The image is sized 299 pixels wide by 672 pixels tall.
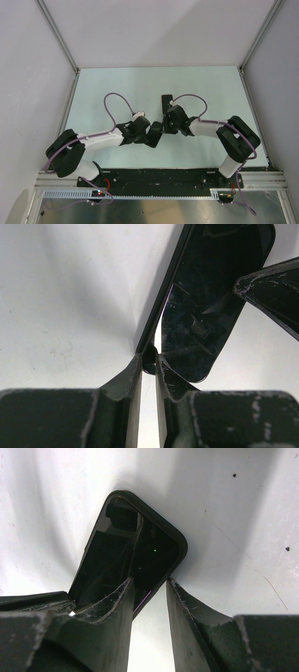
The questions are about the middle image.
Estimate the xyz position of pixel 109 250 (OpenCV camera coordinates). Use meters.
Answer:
(-0.030, -0.064, 0.135)

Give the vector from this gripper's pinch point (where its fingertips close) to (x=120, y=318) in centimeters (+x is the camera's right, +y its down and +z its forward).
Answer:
(-2.3, -3.3, 0.7)

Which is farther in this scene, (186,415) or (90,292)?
(90,292)

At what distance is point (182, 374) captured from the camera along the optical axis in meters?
0.178

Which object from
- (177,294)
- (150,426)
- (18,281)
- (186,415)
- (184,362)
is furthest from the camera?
(150,426)

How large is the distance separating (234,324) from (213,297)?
0.038 m

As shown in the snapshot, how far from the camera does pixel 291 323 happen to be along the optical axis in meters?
0.116

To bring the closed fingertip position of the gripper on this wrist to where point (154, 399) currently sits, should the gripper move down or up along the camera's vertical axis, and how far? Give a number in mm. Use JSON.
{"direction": "down", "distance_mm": 48}

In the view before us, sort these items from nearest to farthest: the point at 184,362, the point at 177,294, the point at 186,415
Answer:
1. the point at 186,415
2. the point at 177,294
3. the point at 184,362

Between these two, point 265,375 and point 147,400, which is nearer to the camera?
point 147,400

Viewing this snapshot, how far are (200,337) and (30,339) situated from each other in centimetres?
14.5

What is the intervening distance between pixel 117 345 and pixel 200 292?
0.087 meters

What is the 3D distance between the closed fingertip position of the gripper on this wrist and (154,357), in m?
0.020

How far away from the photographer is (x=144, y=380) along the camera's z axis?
0.586 ft

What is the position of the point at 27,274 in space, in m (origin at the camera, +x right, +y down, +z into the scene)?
(-0.085, -0.043, 0.125)

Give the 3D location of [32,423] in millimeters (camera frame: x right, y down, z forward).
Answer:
(-20, 15, 31)

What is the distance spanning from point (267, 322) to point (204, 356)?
79 mm

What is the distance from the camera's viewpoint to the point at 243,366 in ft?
0.663

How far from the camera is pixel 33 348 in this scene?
145 mm

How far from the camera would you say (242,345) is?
0.627 feet

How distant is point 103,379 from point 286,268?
0.544 feet

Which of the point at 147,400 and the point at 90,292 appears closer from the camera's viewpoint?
the point at 90,292

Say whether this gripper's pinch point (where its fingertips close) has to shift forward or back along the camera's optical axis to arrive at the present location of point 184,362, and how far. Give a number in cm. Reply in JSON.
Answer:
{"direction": "forward", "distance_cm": 2.7}

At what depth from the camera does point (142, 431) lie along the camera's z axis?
0.200 meters

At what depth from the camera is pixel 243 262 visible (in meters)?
0.156

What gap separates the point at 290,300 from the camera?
113 mm

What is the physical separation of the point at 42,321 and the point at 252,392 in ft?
0.488
